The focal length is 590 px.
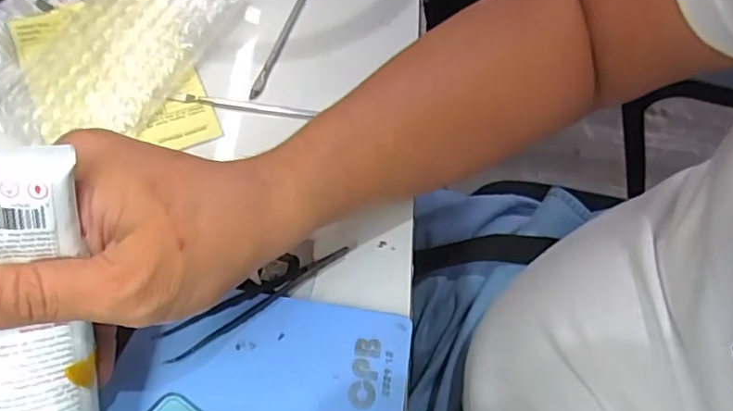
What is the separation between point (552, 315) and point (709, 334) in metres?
0.095

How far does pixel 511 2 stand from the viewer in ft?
1.155

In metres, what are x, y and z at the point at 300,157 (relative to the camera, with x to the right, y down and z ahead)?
(-0.030, -0.021, 0.266)

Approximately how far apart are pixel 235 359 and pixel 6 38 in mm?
257

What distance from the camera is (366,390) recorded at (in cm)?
29.9

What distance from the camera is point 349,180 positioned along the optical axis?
0.278 meters

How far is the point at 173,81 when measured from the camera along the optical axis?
0.387 metres

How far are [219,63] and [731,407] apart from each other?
14.06 inches

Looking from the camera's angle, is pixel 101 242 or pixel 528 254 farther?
pixel 528 254

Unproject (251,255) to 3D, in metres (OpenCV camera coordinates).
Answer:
(-0.049, 0.021, 0.245)

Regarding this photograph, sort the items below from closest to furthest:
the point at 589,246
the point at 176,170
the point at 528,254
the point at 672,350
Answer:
1. the point at 176,170
2. the point at 672,350
3. the point at 589,246
4. the point at 528,254

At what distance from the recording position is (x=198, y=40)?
39.5cm

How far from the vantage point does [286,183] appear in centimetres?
25.6

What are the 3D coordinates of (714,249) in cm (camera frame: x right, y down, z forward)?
(16.0, 2.1, 27.4)

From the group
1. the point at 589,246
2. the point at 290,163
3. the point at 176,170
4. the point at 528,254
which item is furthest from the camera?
the point at 528,254

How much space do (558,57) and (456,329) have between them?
0.251 m

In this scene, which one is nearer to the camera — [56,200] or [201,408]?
[56,200]

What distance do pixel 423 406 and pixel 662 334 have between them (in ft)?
0.779

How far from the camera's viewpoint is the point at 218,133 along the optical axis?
1.245ft

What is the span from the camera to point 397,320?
31.8cm

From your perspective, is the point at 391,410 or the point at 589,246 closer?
the point at 391,410

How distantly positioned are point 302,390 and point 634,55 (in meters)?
0.256

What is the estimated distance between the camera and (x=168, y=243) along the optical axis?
218 millimetres
